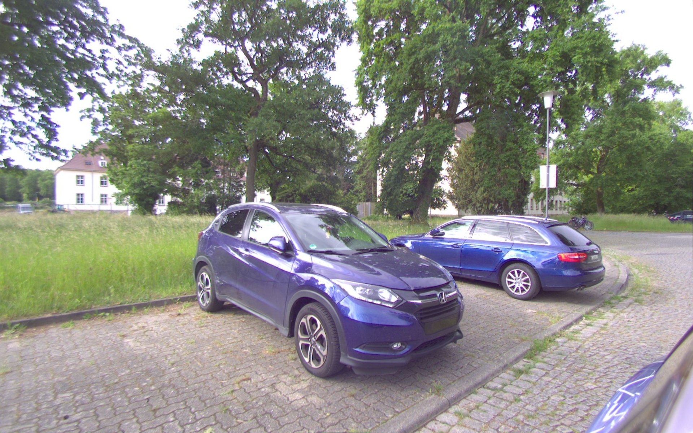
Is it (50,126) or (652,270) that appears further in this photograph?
(50,126)

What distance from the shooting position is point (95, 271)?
5.59 metres

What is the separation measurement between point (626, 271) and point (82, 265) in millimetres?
11786

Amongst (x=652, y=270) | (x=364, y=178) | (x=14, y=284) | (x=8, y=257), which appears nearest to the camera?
(x=14, y=284)

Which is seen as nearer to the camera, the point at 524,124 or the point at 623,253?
the point at 623,253

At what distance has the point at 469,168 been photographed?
4243 centimetres

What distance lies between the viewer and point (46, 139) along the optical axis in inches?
875

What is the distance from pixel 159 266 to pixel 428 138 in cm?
1809

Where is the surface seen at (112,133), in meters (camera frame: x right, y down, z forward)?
(-27.55, -9.09, 43.11)

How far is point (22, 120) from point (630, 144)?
62211mm

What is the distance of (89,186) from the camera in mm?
78209

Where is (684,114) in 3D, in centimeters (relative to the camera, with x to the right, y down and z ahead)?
(5808, -1595, 6071)

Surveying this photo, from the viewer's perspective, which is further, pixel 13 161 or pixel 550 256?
pixel 13 161

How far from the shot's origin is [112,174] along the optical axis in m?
43.9

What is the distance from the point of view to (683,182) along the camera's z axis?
53889mm

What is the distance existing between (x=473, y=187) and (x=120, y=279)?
43356 millimetres

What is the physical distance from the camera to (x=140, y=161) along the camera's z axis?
40.9 m

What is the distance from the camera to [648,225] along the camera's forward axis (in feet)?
95.8

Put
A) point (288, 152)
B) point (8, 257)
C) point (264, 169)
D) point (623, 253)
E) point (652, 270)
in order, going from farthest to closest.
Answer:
1. point (264, 169)
2. point (288, 152)
3. point (623, 253)
4. point (652, 270)
5. point (8, 257)

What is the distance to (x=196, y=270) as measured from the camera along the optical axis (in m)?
5.59

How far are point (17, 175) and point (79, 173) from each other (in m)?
65.5

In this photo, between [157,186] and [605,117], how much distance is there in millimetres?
54710

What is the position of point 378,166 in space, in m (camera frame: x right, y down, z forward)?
(3.07, -3.73, 30.39)
